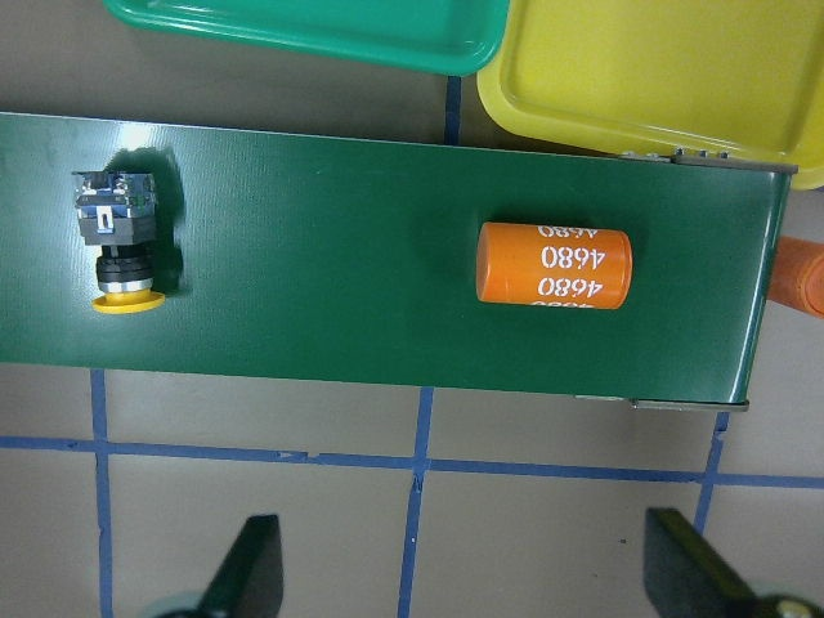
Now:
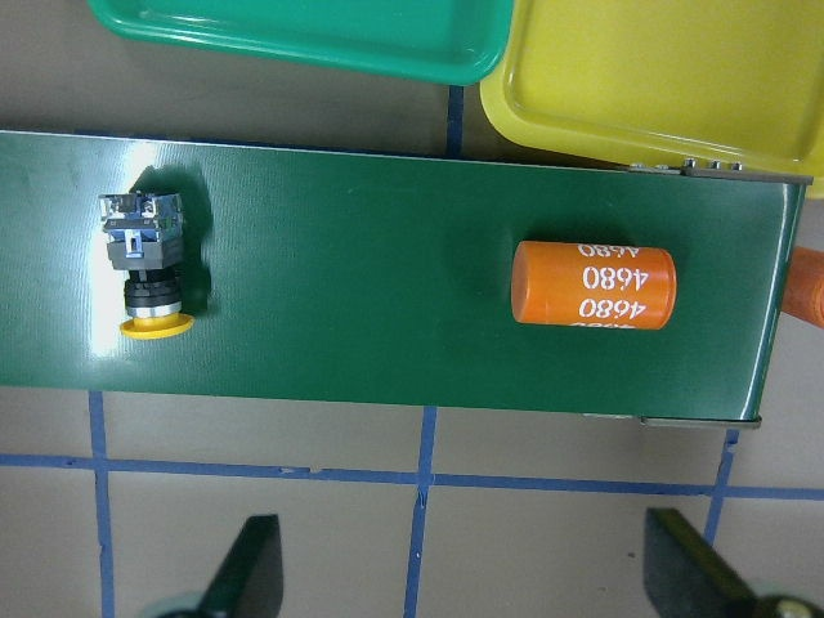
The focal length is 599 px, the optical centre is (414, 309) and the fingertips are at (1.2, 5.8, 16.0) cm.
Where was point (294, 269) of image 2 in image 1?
[265, 249]
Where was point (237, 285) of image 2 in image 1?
[209, 265]
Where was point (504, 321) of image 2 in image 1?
[469, 300]
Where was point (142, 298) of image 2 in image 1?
[113, 273]
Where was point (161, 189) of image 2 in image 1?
[133, 169]
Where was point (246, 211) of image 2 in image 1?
[217, 192]
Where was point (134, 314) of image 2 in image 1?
[106, 289]
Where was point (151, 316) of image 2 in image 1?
[122, 291]
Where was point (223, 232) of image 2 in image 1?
[194, 212]
